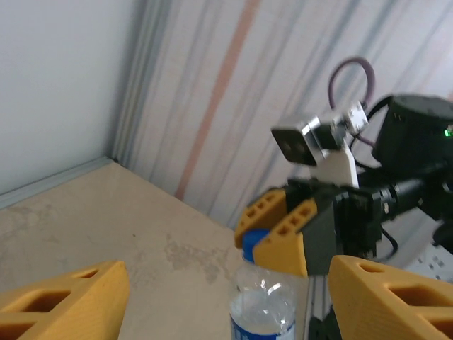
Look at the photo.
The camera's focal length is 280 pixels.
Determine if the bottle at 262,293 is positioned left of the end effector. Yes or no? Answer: no
